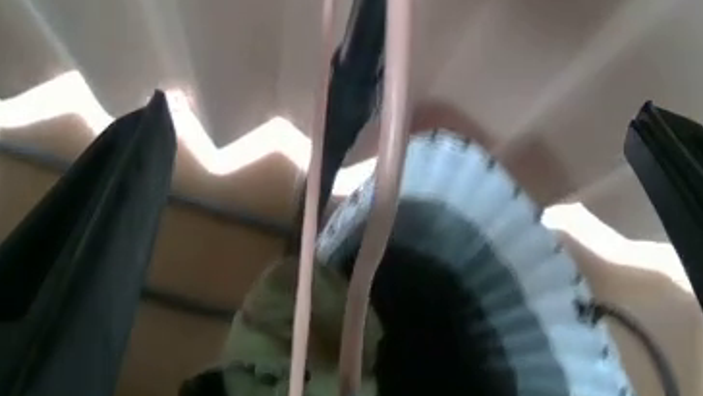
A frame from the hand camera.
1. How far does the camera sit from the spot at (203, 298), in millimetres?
997
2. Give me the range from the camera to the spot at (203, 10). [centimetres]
72.6
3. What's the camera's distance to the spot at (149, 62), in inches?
34.7
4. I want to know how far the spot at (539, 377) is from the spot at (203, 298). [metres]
0.509
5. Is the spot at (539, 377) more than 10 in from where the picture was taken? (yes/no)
yes
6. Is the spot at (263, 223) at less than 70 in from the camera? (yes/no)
yes
